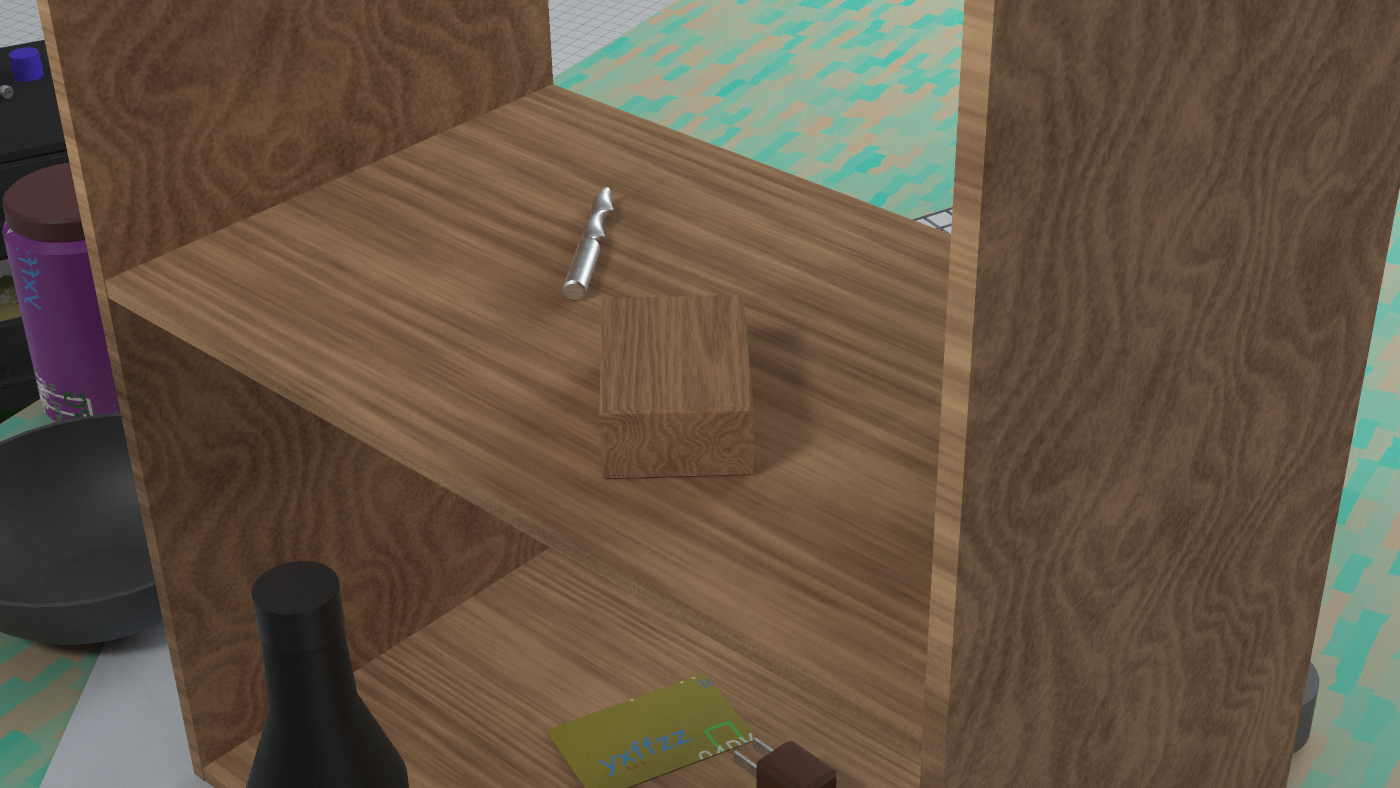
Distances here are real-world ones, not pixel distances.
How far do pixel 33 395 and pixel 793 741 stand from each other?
4.848 ft

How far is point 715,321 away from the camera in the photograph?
0.72 metres

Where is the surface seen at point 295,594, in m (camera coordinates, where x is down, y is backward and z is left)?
(0.069, -0.698, 0.140)

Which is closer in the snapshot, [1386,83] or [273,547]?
[1386,83]

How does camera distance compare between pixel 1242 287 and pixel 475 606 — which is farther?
pixel 475 606

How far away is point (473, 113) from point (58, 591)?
1.182ft

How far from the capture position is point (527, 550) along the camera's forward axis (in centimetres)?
107.5

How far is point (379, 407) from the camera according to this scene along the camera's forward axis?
0.72 meters

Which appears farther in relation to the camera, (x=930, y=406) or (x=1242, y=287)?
(x=930, y=406)

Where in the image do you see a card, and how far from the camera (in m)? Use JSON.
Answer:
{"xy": [651, 735], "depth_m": 0.961}

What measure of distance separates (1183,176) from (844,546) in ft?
0.56

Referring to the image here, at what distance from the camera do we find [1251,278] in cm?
61.5

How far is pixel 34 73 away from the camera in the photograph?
234.4 centimetres

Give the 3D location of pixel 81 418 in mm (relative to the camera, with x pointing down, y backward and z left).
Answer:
(14, -1115, 341)

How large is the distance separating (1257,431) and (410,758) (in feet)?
1.50

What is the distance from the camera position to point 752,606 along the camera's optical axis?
62.6cm

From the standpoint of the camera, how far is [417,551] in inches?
39.72

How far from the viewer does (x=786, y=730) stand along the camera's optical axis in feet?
3.16
